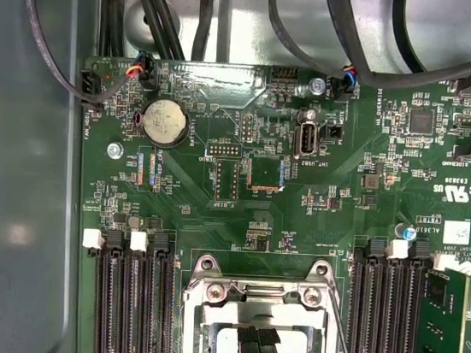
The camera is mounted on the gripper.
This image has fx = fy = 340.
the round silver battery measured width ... 21 millimeters
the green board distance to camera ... 164 millimeters
